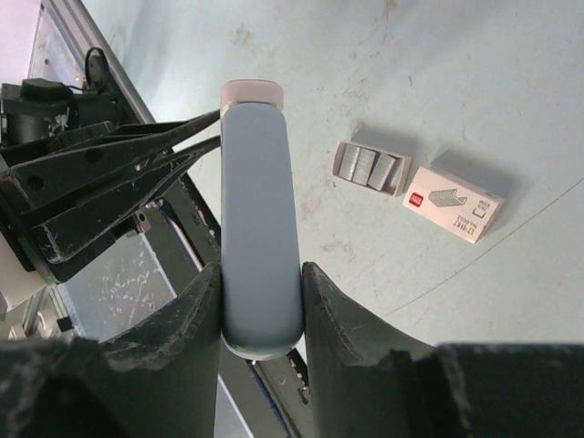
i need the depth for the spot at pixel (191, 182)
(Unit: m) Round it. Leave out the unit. 0.46
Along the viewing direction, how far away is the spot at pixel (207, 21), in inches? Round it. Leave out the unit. 16
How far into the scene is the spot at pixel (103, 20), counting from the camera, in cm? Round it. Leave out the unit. 52
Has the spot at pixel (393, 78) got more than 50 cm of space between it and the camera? no
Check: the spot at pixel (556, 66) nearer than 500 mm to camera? yes
